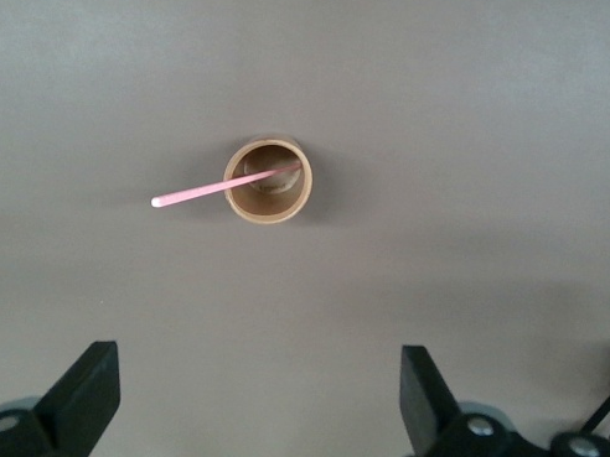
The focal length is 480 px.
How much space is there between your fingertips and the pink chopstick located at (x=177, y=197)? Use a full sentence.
The pink chopstick located at (x=177, y=197) sits 9.3 inches from the gripper's fingertips.

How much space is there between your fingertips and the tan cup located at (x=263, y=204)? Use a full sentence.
The tan cup located at (x=263, y=204) sits 13.7 inches from the gripper's fingertips.

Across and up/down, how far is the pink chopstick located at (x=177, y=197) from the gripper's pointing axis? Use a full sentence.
Aligning the claw with the pink chopstick located at (x=177, y=197) in the gripper's frame takes 3.2 inches to the left and 0.9 inches up.

